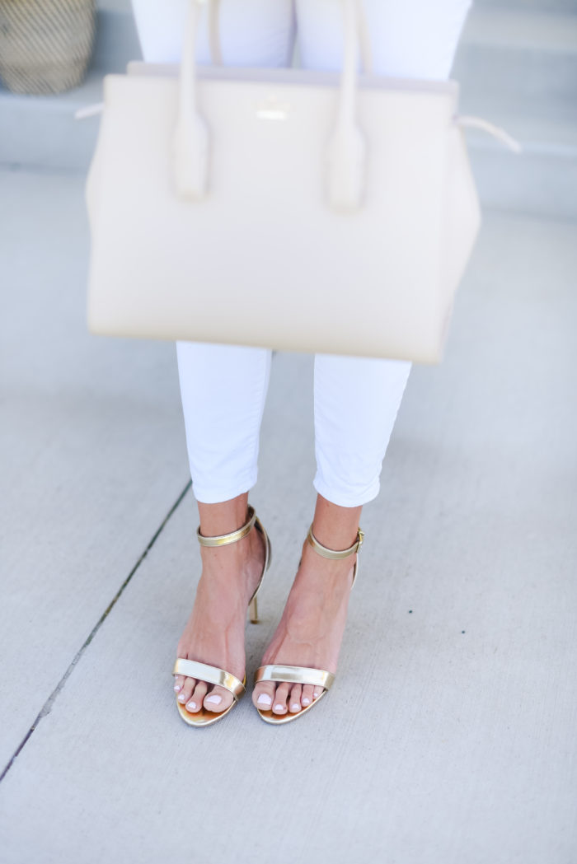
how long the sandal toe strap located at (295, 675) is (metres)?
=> about 0.08 m
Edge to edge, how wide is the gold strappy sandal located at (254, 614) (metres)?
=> about 0.09 m
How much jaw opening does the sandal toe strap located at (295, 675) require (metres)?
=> about 0.02 m
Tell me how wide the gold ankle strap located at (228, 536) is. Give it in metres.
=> about 0.01 m
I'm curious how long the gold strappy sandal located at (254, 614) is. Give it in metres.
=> about 0.24 m
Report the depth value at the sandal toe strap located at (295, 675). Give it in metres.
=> about 1.33 m
